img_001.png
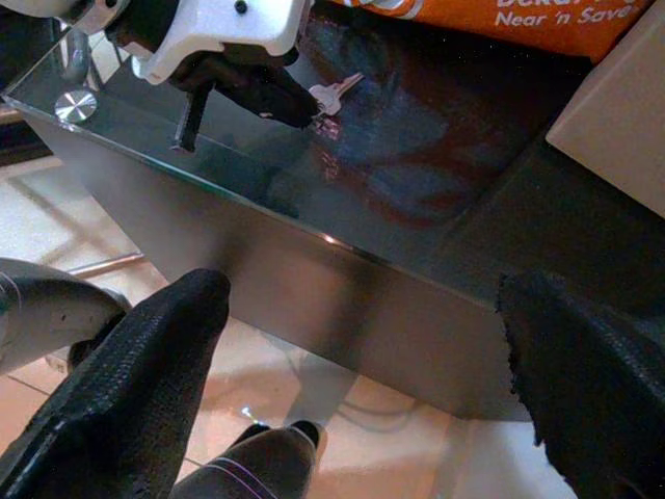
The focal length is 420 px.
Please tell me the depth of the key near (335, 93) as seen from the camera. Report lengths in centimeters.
around 32.2cm

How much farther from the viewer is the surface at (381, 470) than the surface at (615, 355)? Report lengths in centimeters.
around 64.5cm

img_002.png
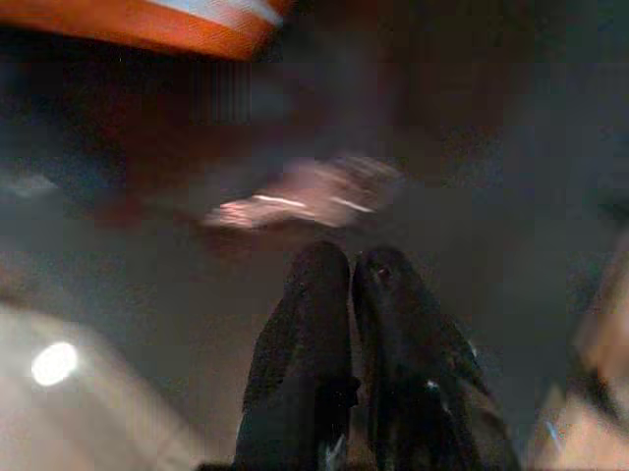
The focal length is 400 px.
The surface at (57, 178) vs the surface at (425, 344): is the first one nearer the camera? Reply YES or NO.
NO

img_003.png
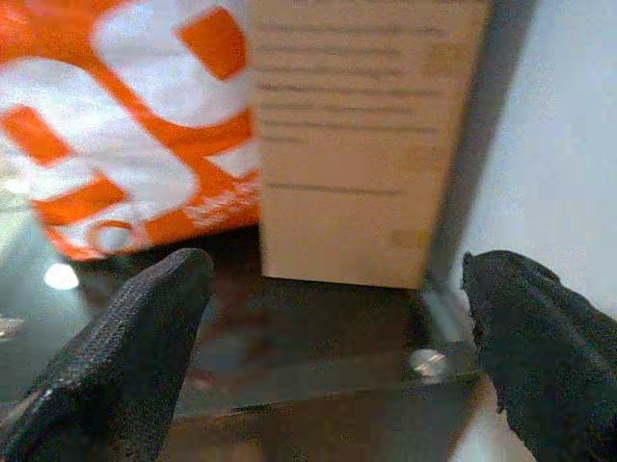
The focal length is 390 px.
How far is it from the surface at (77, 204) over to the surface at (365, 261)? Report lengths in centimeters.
around 31.7cm

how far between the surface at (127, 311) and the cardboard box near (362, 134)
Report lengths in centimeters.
around 28.1cm

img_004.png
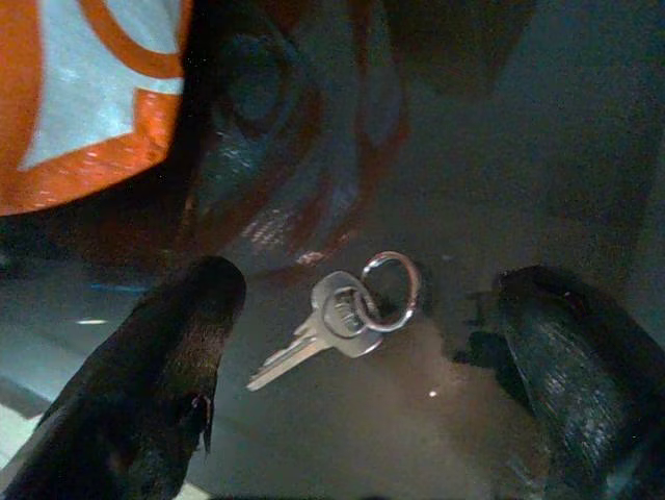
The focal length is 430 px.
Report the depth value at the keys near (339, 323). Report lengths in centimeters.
around 14.8cm

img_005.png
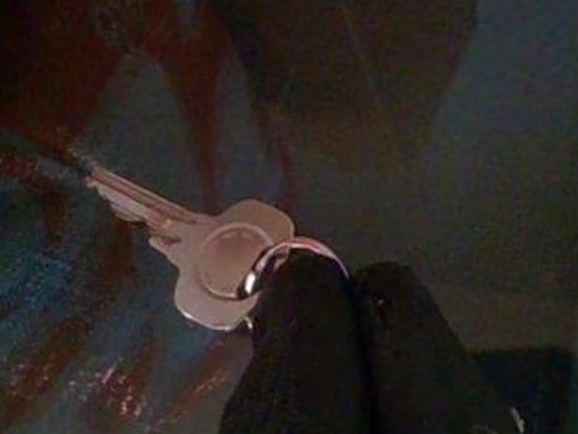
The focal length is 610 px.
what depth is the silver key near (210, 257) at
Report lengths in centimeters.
around 10.8cm

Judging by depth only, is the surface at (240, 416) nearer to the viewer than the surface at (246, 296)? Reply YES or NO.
YES

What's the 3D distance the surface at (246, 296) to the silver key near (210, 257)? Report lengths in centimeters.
around 1.1cm

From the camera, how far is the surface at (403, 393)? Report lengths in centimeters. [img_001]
around 74.8cm

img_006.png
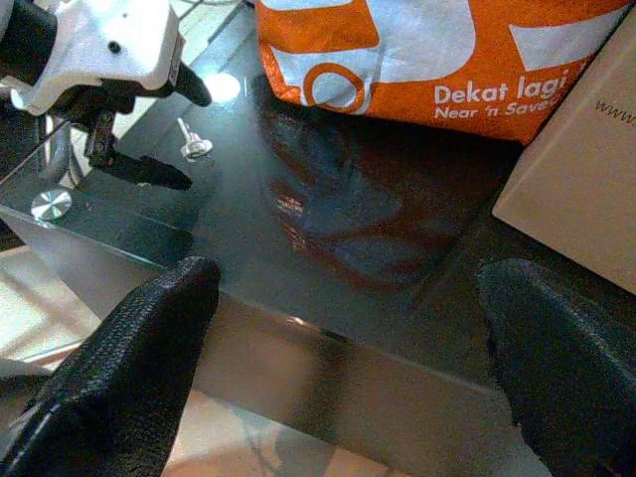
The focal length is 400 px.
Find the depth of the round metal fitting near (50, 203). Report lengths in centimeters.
around 29.8cm

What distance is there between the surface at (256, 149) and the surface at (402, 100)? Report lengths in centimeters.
around 13.6cm

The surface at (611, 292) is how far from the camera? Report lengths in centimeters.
around 30.0cm

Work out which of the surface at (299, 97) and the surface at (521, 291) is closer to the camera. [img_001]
the surface at (521, 291)

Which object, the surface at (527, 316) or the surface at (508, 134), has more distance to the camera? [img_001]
the surface at (508, 134)

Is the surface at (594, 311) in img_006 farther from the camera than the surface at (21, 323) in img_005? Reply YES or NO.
NO

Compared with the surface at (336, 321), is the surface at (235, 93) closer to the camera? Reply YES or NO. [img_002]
NO

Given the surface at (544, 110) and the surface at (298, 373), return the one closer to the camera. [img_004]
the surface at (544, 110)

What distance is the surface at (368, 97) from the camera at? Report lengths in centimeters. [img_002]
around 15.9cm

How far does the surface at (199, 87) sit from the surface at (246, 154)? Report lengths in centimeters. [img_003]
around 8.6cm

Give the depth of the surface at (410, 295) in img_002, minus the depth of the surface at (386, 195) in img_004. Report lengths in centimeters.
-7.0cm

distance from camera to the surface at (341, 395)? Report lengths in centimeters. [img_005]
around 6.4cm

